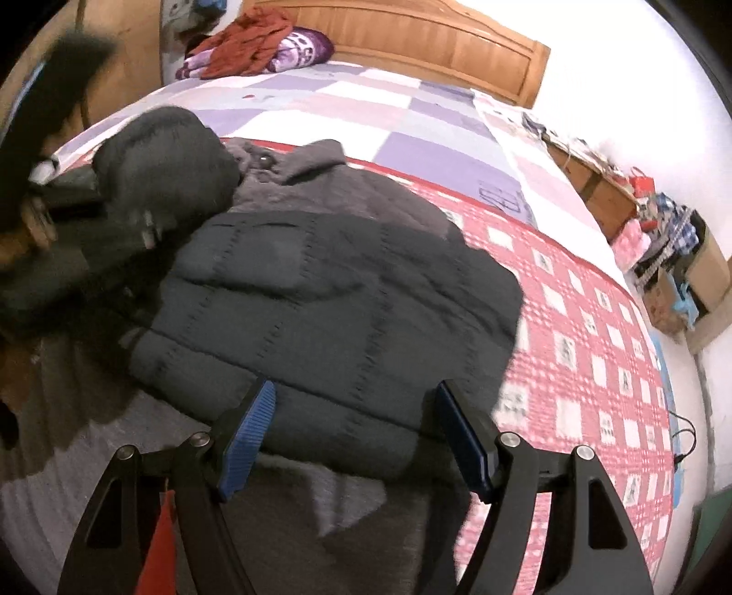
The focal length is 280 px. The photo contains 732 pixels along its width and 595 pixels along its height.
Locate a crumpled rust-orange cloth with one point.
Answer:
(256, 41)

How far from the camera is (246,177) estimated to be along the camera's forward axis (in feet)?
0.874

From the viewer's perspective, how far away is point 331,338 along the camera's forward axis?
0.502ft

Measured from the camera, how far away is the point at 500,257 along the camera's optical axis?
1.069 ft

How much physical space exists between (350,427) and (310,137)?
1.733 ft

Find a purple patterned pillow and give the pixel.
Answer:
(301, 47)

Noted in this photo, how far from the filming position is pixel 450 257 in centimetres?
19.2

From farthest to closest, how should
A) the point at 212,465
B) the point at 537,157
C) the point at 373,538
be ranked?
the point at 537,157
the point at 373,538
the point at 212,465

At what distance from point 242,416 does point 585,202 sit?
206.7cm

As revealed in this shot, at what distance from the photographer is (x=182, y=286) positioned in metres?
0.160

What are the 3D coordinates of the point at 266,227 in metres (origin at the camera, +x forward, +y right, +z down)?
(0.191, -0.067, -0.060)

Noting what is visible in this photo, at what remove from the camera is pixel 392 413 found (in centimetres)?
12.6

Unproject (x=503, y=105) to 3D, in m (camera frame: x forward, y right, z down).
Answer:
(1.177, 0.861, -1.217)

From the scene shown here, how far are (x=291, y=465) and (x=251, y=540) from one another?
5.0 centimetres

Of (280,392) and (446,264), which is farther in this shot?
(446,264)

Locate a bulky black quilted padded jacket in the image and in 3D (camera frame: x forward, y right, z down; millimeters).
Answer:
(320, 293), at (170, -23, -10)

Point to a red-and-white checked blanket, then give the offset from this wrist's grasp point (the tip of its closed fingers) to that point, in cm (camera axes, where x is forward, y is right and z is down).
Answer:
(594, 347), offset (14.6, 31.6, 1.4)

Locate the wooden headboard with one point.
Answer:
(435, 41)

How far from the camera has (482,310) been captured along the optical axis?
0.174m

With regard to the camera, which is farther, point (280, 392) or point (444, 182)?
point (444, 182)

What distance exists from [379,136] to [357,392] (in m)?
0.560

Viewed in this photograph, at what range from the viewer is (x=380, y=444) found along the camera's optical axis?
0.119 m
